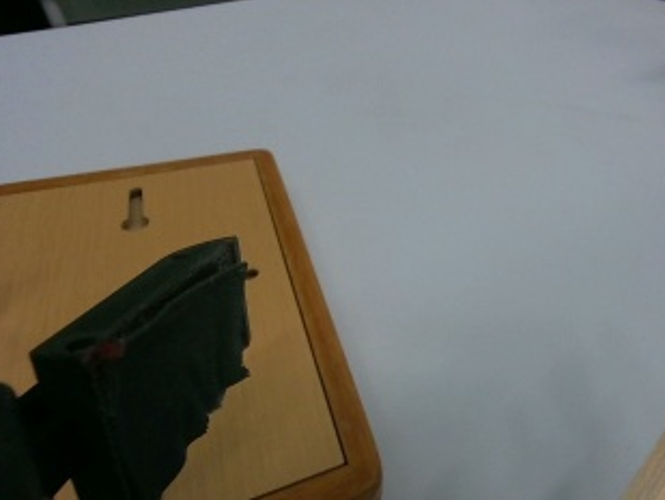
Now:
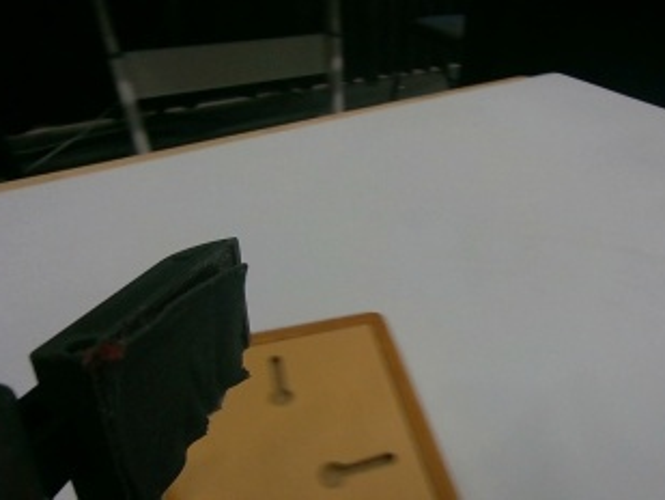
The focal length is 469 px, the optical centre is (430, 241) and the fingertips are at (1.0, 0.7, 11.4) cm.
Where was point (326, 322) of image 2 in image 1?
[205, 157]
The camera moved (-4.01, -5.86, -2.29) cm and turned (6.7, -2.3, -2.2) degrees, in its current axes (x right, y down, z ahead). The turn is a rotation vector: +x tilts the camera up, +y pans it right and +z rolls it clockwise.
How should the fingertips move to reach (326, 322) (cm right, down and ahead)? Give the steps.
Same point in image 1: (205, 157)
Lens distortion: small
Corrected for the turn = (205, 157) rotated by (-6.7, 2.3, 2.2) degrees = (233, 206)
Disparity in y = 206 - 322 = -116 px
Pixels from centre = 206 - 241 = -35 px
Depth = (focal length · move down - pixels from centre · move ahead) / disparity = (469 · (-5.86) - (-35) · (-2.29)) / (-116) = (-2748.34 - 80.15) / (-116) = -2828.49 / (-116) = 24.4 cm
Right of the camera = (x - centre x) · depth / focal length = (326 - 430) · 24.4 / 469 = -5.4 cm
Down from the camera = (y - centre y) · depth / focal length = (322 - 241) · 24.4 / 469 = 4.2 cm
From the fingertips = (right, down, depth) - fingertips = (-5.4, 4.2, 24.4) - (1.0, 0.7, 11.4) = (-6.4, 3.5, 13.0) cm
Between the fingers? no
